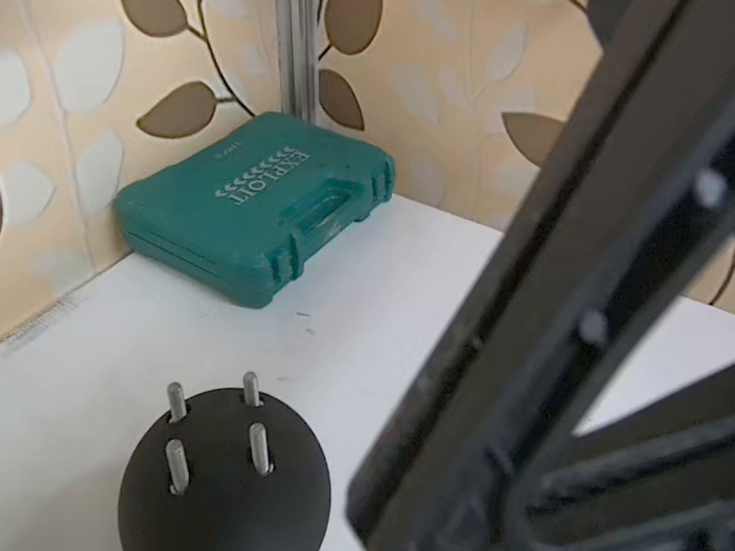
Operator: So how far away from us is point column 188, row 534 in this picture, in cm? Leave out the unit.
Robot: 33.6
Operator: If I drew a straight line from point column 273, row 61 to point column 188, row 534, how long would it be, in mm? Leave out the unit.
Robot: 600
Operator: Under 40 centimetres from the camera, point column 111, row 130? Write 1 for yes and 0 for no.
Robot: 0
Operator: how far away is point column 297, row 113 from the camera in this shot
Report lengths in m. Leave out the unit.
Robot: 0.847
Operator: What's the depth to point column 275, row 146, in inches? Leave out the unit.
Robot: 28.8
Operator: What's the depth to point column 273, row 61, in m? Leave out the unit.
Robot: 0.806
